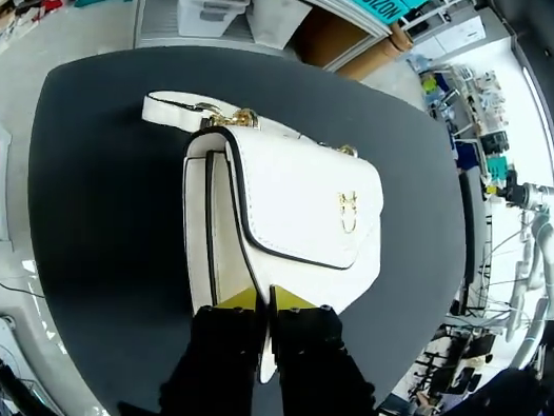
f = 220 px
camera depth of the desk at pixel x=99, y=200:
14 cm
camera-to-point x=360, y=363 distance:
28 cm
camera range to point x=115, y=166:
15 cm
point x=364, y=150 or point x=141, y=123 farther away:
point x=364, y=150
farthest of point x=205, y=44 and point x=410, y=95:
point x=410, y=95
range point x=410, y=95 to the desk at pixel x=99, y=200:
367 cm
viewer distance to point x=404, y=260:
36 cm
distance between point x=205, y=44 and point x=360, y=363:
130 cm
